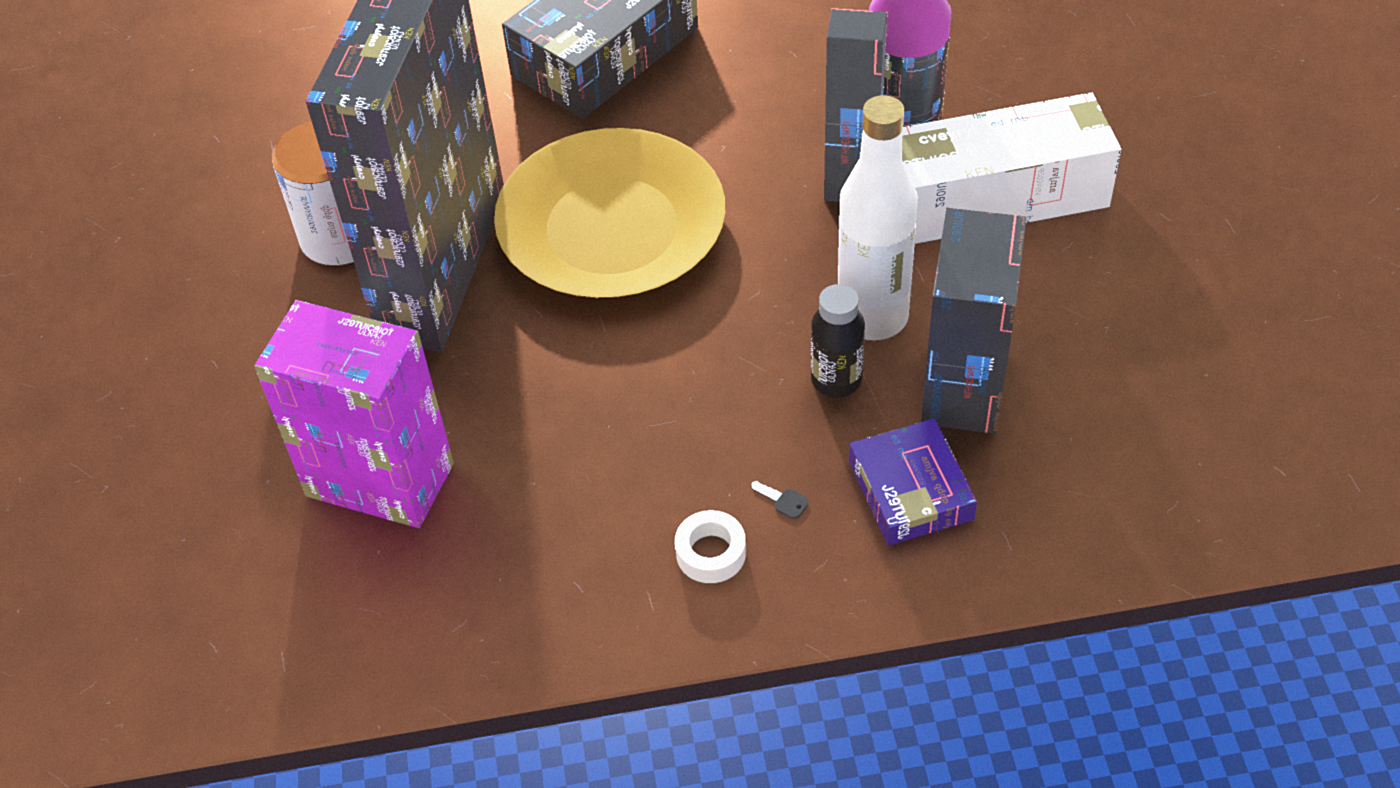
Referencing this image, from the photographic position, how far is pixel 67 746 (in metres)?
1.25

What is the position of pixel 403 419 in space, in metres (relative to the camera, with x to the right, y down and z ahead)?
(-0.216, 0.019, 1.271)

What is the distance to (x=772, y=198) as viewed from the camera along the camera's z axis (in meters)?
1.55

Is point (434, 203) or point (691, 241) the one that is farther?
point (691, 241)

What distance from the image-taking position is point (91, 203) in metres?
1.58

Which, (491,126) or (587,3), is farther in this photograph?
(587,3)

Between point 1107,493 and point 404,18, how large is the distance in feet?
2.11

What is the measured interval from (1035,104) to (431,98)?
52.2 centimetres

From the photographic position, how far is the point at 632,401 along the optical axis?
1.42m

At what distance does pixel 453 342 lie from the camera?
4.809 feet

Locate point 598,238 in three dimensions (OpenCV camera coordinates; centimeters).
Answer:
(-8.9, -13.6, 152.5)

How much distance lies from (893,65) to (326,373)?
0.56 m

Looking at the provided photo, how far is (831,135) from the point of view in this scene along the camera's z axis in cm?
148.1

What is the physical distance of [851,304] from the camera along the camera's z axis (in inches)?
52.91

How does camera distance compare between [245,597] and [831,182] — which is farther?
[831,182]

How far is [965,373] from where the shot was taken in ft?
4.37

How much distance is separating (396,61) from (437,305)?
23.1 cm
